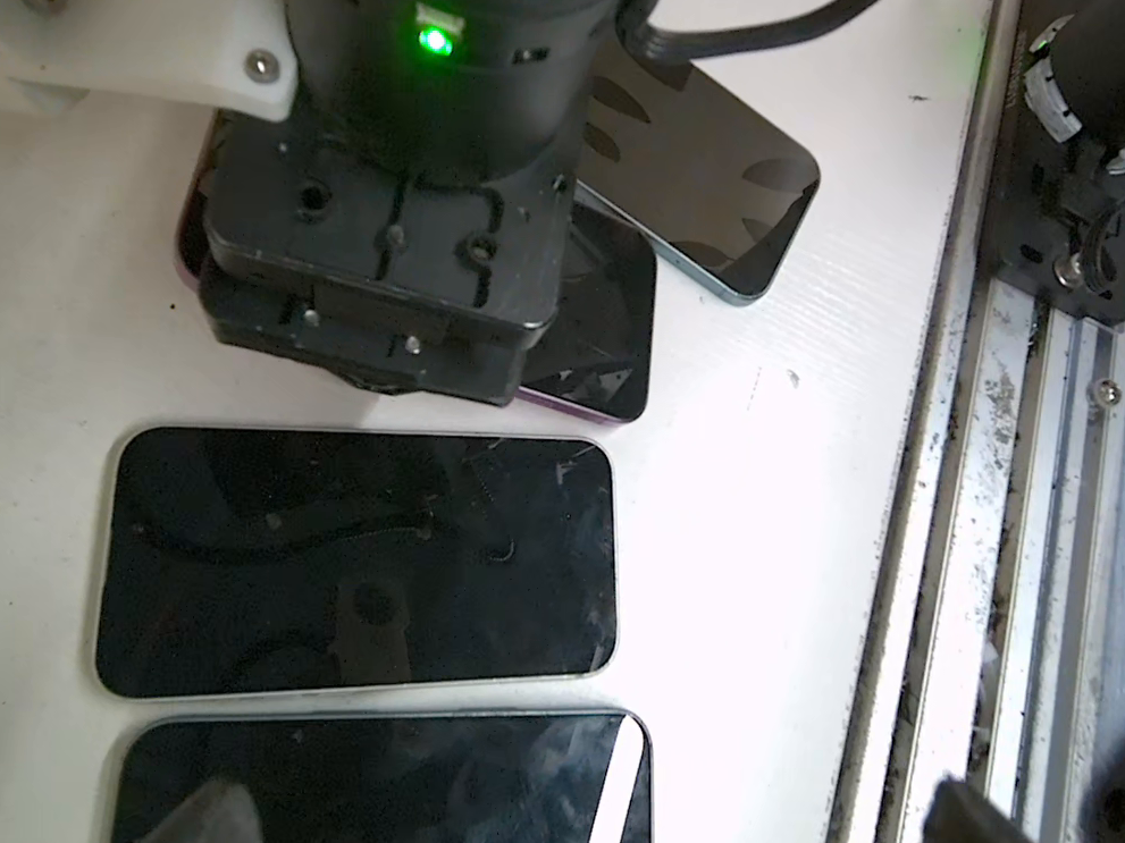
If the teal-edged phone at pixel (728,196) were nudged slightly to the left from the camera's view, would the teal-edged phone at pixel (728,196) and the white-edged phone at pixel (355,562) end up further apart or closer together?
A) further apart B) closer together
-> B)
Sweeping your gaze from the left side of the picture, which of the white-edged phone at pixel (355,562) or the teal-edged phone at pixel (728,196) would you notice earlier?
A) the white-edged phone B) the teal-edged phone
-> A)
